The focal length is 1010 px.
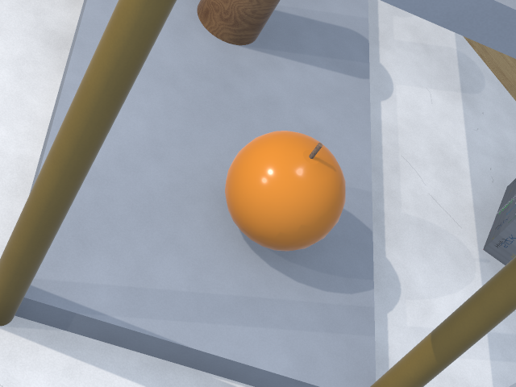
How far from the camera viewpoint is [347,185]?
1.958 ft

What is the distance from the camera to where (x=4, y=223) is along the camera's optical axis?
49.6 cm

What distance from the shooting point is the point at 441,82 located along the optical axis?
2.409 ft

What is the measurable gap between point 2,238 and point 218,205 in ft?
0.383

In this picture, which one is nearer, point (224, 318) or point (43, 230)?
point (43, 230)

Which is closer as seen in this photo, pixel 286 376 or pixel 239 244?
pixel 286 376

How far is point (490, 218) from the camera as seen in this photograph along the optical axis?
66.5cm

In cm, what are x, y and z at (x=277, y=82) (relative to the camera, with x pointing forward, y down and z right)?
(62.6, -6.9, 1.2)

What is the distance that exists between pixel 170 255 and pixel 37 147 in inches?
3.76

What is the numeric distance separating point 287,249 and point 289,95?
137 millimetres

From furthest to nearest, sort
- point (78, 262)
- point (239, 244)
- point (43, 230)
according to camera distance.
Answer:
point (239, 244), point (78, 262), point (43, 230)

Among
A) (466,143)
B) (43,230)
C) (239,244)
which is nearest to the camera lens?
(43,230)

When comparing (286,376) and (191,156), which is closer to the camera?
(286,376)

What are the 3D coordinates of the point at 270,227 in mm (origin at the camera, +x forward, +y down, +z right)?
(505, 17, 6)

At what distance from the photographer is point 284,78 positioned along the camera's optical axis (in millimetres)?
631

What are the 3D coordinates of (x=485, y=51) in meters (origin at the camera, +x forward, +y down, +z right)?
(2.604, -0.368, 0.589)

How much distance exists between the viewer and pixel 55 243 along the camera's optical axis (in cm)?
48.2

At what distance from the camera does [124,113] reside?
0.553 m

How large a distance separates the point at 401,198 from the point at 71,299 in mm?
250

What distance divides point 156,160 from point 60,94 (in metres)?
0.064

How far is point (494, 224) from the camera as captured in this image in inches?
25.81

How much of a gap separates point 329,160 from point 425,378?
4.71 inches

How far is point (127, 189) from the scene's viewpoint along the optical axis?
1.711 ft
